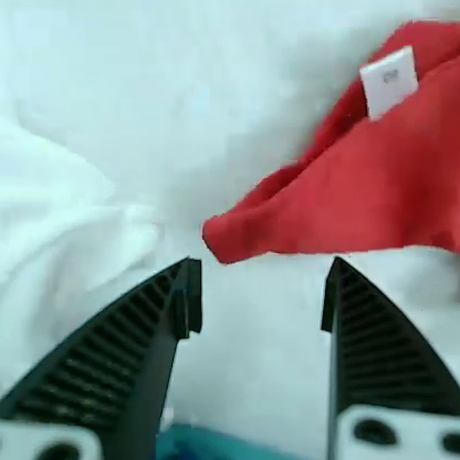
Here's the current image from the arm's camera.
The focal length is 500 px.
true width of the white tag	16mm.
